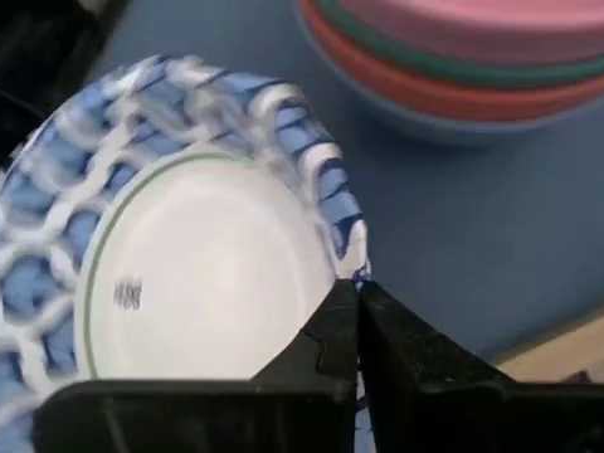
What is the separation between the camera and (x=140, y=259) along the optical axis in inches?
6.91

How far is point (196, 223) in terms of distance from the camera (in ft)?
0.562

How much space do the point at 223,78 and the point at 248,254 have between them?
66mm

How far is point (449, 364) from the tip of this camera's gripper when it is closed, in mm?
48

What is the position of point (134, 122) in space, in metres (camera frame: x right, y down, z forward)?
(-0.067, -0.041, 0.164)

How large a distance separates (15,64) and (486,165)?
0.818 feet

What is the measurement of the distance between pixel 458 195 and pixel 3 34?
0.250 m

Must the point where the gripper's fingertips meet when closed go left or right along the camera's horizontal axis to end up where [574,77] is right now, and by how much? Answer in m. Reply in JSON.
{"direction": "right", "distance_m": 0.065}

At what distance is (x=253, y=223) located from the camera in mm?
163

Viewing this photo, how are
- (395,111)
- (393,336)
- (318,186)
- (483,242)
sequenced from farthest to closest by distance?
(483,242) → (395,111) → (318,186) → (393,336)

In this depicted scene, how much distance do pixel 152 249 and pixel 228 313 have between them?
4.4cm

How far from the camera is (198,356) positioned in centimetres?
16.2

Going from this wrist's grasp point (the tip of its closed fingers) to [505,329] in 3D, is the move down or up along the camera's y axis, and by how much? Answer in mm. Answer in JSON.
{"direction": "down", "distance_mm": 30}

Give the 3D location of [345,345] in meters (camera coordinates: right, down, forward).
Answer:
(0.007, 0.020, 0.069)

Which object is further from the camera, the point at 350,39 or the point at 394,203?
the point at 394,203

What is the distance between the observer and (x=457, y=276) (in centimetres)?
19.9

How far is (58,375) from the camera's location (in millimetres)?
164

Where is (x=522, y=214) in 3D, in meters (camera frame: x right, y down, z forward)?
(0.112, -0.006, 0.202)

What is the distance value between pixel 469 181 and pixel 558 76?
0.096 metres

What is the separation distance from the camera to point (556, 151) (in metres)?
0.206

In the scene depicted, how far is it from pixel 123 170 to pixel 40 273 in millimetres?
55

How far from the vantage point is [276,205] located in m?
0.158

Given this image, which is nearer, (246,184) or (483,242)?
(246,184)

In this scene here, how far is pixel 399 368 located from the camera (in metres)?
0.065

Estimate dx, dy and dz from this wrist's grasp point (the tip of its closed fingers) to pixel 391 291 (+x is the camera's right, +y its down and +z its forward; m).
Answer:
(0.031, 0.013, 0.093)

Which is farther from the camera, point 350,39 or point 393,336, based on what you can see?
point 350,39

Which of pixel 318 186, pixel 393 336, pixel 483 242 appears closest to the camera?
pixel 393 336
